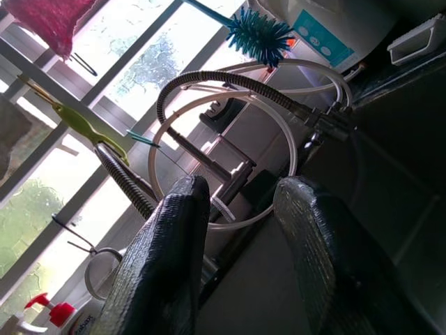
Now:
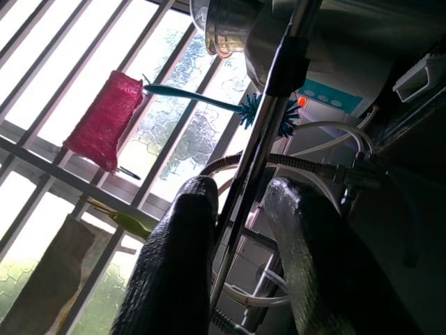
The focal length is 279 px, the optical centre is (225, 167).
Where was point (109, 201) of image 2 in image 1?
[55, 91]
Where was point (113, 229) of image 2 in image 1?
[55, 124]
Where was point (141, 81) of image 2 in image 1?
out of view
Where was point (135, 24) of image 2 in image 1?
out of view
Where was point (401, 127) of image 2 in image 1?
[382, 89]
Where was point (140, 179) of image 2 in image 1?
[96, 76]
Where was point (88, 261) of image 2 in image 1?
[20, 151]
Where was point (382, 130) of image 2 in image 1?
[361, 89]
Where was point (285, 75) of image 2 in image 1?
moved
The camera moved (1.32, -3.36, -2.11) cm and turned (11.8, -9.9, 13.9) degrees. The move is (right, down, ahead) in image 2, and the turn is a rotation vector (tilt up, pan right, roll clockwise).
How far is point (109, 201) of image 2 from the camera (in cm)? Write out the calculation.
In image 1: (55, 91)
Lens distortion: small
With the camera's turn undone = (55, 91) rotated by (-11.8, 9.9, -13.9) degrees = (112, 186)
Parallax in y = 186 - 201 = -15 px
Pixels from centre = 186 - 167 = 19 px
Depth = (focal length * move down - pixels from centre * move ahead) / parallax = (279 * (-3.36) - 19 * (-2.11)) / (-15) = (-937.44 - (-40.09)) / (-15) = -897.35 / (-15) = 59.8 cm
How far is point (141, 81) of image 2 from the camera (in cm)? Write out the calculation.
In image 1: out of view, so can't triangulate
Depth by eye ~ 64.3 cm
